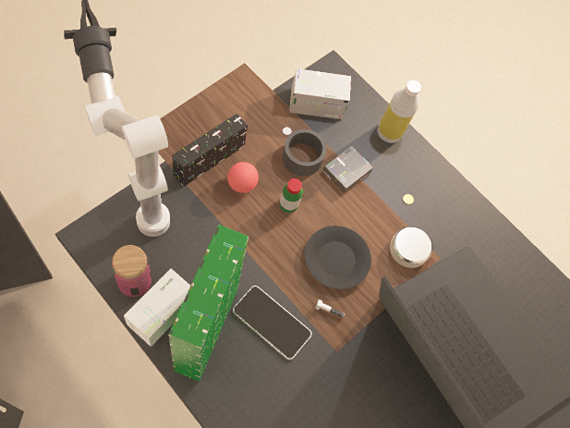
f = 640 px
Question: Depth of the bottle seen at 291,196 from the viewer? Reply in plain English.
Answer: It's roughly 1.34 meters from the lens.

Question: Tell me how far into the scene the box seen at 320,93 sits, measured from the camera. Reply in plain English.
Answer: 1.45 meters, roughly.

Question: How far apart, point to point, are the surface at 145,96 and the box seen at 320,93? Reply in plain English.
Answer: Somewhere around 1.30 meters.

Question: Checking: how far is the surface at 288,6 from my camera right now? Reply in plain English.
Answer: That's 2.84 meters.

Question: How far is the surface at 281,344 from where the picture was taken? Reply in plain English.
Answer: Somewhere near 1.28 meters.

